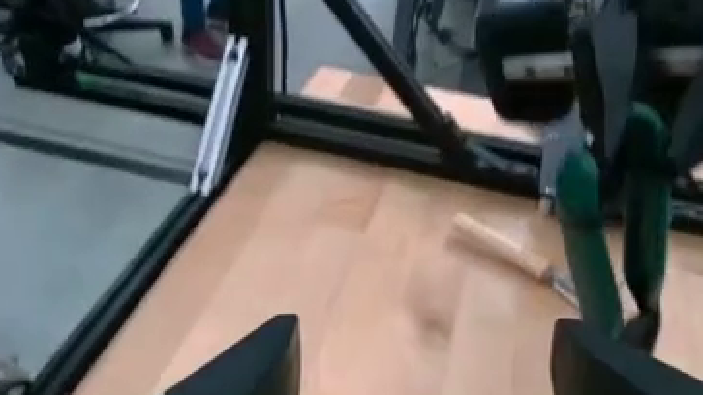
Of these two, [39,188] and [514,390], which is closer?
[514,390]

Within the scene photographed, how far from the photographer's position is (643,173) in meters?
0.205

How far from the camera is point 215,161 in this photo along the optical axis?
23.62 inches

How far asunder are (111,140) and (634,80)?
2106mm

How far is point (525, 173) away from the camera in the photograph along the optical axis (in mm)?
615

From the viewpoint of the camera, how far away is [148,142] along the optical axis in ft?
7.051

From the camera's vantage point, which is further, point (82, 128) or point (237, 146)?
point (82, 128)

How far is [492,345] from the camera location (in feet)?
1.527

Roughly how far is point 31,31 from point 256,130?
25.8cm

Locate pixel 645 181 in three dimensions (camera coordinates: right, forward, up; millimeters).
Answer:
(98, 205, 5)

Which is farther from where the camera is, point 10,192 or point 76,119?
point 76,119

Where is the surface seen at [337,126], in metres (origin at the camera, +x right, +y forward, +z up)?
(-0.013, 0.671, 0.074)

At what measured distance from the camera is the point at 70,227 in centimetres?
178.5

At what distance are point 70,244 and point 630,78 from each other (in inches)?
67.82

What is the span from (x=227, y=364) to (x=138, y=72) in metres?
0.694

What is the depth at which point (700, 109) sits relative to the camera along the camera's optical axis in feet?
0.724

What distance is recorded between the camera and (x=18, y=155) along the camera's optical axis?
2.040 meters

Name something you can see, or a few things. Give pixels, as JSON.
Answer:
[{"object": "shears", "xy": [609, 243]}]
